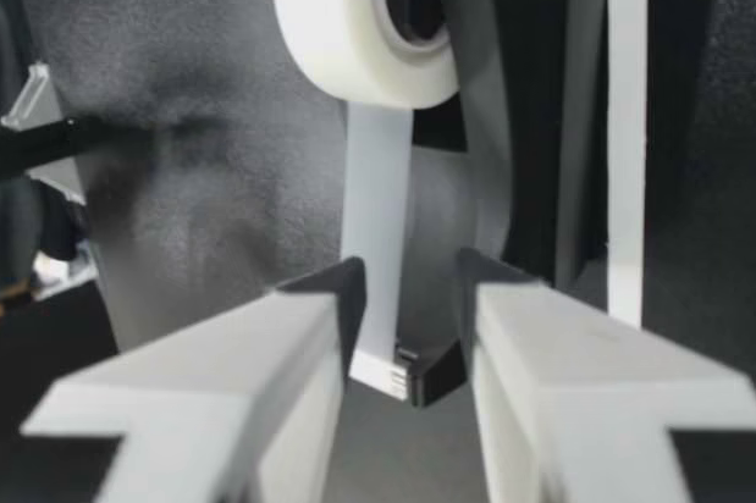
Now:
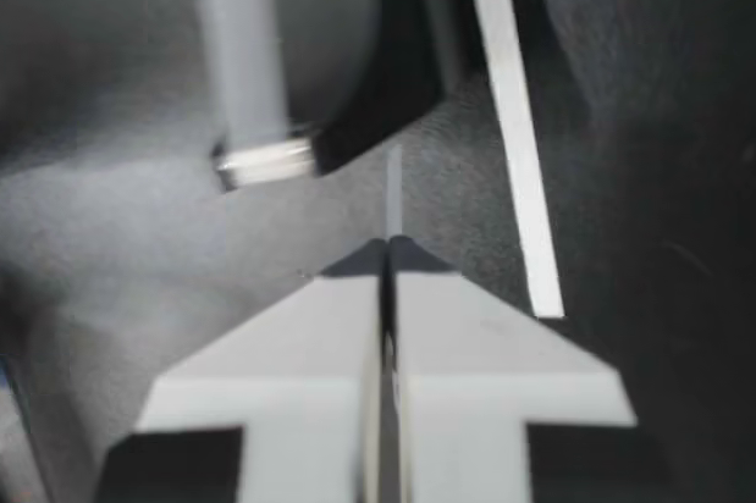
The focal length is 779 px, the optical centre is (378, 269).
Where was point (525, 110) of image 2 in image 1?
[632, 308]
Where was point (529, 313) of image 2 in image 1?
hidden
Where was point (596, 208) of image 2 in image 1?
hidden
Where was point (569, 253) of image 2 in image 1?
hidden
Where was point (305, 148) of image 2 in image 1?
[406, 379]
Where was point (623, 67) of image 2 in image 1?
[740, 311]
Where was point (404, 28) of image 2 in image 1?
[522, 267]
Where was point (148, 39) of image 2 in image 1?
[270, 99]
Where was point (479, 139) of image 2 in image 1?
hidden
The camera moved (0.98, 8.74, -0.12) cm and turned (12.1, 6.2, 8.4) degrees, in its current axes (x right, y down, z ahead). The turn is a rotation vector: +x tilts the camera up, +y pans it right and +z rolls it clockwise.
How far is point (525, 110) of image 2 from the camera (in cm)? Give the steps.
Match in image 1: (632, 308)
Lens distortion: small
Without the rotation = (632, 308) rotated by (-12.1, -6.2, -8.4) degrees = (562, 441)
Parallax in y = 441 - 110 = 331 px
Pixels from centre = 441 - 269 = 172 px
Depth = (focal length * move down - pixels from centre * move ahead) / parallax = (779 * 8.74 - 172 * (-0.12)) / 331 = (6808.46 - (-20.64)) / 331 = 6829.1 / 331 = 20.6 cm
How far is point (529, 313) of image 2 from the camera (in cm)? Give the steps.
Match in image 1: hidden, so can't triangulate
Depth: about 22.6 cm
